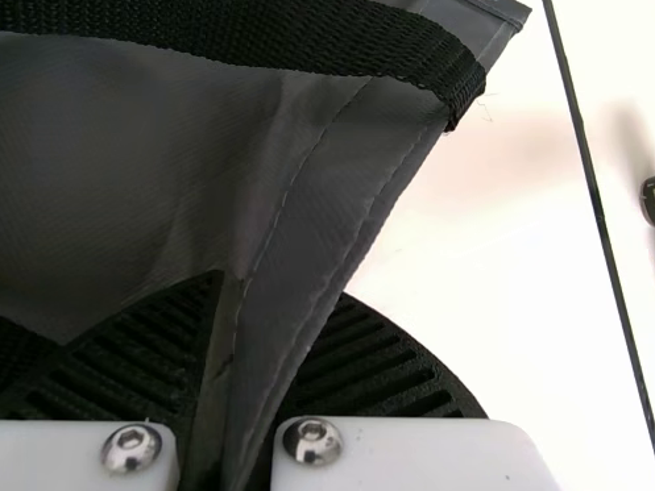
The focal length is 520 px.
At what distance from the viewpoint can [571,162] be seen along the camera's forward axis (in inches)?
21.11

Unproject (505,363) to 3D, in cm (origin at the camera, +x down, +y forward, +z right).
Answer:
(10.0, 44.6, 14.9)

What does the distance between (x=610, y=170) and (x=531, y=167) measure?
13.8cm

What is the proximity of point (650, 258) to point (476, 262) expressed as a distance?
11.24 inches

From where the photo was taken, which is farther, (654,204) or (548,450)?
(654,204)

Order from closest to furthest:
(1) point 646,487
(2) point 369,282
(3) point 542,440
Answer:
(2) point 369,282 < (3) point 542,440 < (1) point 646,487

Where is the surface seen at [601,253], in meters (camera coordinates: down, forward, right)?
(0.008, 0.546, 0.280)

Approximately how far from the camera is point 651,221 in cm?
61.0

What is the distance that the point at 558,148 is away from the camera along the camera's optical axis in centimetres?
52.6

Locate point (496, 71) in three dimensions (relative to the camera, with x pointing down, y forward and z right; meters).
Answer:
(-0.162, 0.487, 0.156)

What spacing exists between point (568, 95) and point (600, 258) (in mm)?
173

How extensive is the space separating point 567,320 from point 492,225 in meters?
0.129

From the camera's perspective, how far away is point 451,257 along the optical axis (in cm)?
42.5

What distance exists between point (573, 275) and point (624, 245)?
0.101 metres

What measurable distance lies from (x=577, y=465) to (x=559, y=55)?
405 mm

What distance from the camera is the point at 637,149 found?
2.011 feet

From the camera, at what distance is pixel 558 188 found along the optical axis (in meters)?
0.518

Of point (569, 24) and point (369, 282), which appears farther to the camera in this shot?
point (569, 24)

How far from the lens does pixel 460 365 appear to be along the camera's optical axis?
417 millimetres

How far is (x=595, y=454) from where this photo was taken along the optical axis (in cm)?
50.0

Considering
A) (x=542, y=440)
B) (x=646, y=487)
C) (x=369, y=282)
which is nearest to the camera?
(x=369, y=282)

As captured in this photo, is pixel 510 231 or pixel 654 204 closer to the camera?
pixel 510 231

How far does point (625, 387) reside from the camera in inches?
21.37
